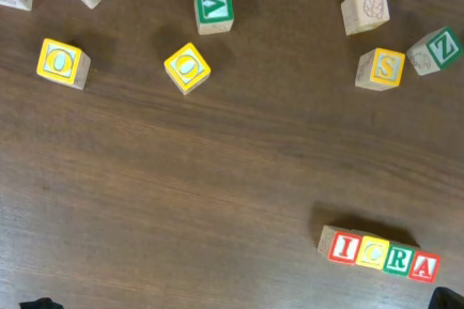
* **the yellow-faced cube at (187, 68) measured width:** 3.2cm.
